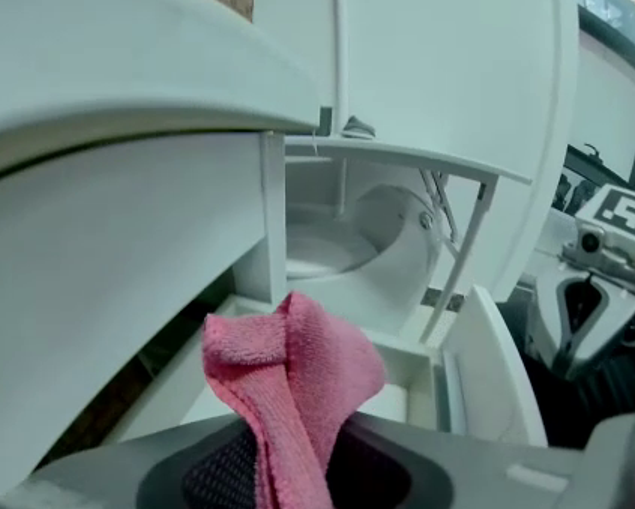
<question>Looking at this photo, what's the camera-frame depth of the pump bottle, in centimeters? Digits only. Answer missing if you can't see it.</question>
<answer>missing</answer>
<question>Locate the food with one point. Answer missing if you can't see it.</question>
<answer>missing</answer>
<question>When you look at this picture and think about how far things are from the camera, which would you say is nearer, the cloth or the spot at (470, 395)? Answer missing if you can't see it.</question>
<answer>cloth</answer>
